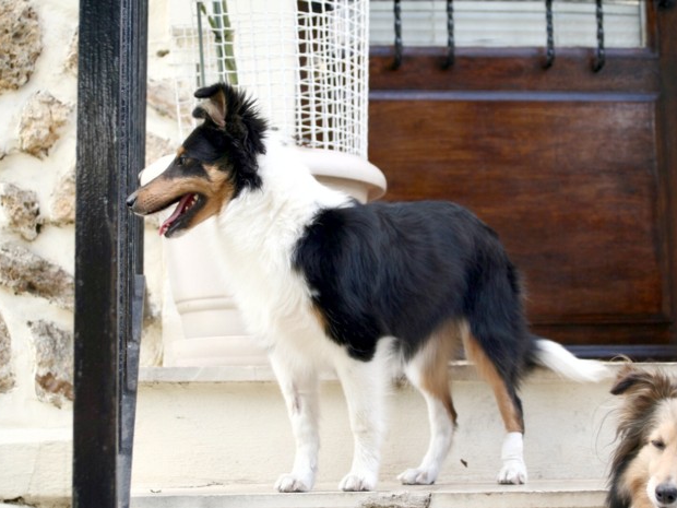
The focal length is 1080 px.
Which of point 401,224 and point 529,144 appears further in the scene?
point 529,144

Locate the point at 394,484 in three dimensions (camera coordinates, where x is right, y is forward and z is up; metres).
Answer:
(0.16, 3.04, -0.65)

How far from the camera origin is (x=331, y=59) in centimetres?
361

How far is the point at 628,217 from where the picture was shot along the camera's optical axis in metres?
4.30

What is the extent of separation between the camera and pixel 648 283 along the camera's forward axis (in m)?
4.25

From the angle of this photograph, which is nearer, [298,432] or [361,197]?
[298,432]

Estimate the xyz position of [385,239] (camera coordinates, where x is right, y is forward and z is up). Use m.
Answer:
(0.13, 2.96, 0.04)

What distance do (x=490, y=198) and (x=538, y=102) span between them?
0.43m

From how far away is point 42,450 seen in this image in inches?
113

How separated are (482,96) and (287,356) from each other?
1799mm

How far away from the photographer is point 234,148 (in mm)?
2835

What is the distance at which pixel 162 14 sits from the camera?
3.80 meters

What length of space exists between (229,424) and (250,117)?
886 mm

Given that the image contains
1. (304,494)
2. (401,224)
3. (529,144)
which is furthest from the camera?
(529,144)

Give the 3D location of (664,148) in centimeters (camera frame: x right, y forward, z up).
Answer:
(130, 429, 42)

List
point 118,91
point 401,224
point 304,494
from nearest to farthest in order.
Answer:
point 118,91, point 304,494, point 401,224

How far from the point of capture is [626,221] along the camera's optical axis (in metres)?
4.30

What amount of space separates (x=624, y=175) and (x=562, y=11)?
2.35ft

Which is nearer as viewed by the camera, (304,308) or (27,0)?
(304,308)

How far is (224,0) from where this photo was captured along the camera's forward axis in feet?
11.9

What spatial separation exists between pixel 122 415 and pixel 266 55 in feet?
5.67

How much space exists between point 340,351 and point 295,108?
114cm

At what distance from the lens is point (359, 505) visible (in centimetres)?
249
